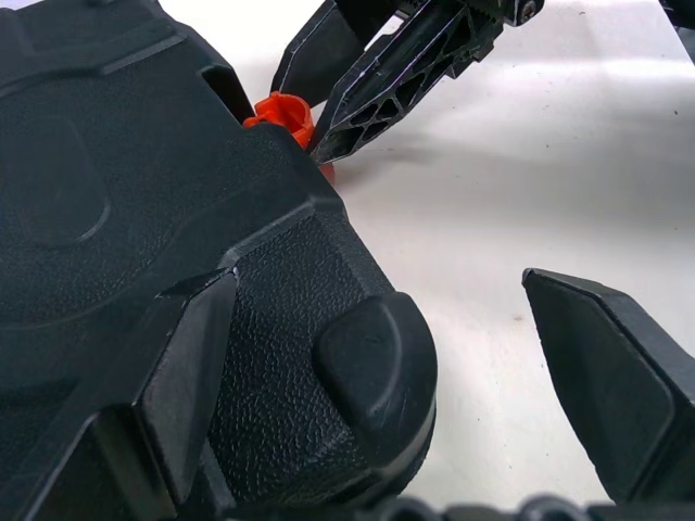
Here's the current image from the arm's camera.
Is it more than 0.04 metres from the camera to the point at [308, 483]? Answer in JSON. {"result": true}
How far from the camera would you say the point at [68, 197] is? (Unit: meters) Answer in JSON. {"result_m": 0.123}
Distance of the point at [532, 224] from the lens? (Unit: meters) Answer in JSON. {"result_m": 0.182}
Need depth of the point at [394, 484] from the camera. (Unit: meters) Answer in JSON. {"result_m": 0.100}
is the point at [352, 182] closer than 0.1 metres to the camera
Answer in JSON. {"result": false}
Tell me which of the point at [289, 404] and the point at [140, 360] is more distant from the lens. Answer in JSON. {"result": "point at [289, 404]"}
Report the point-to-point distance between the point at [140, 360] and the point at [394, 484]. (Unit: meters) Answer in JSON. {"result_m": 0.067}
Give an estimate of the distance between the point at [352, 182] and the point at [308, 483]. (Unit: meters) Answer in JSON. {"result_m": 0.136}
